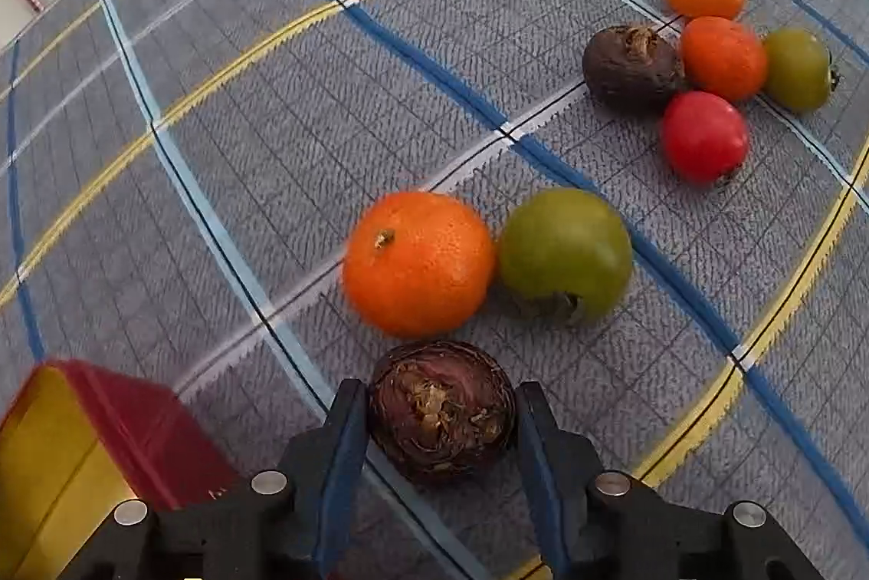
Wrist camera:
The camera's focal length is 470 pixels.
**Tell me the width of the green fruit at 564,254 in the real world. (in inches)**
1.4 in

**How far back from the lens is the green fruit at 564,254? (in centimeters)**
11.0 cm

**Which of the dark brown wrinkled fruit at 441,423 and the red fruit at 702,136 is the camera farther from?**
the red fruit

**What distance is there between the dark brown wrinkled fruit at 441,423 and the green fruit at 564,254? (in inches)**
1.9 in

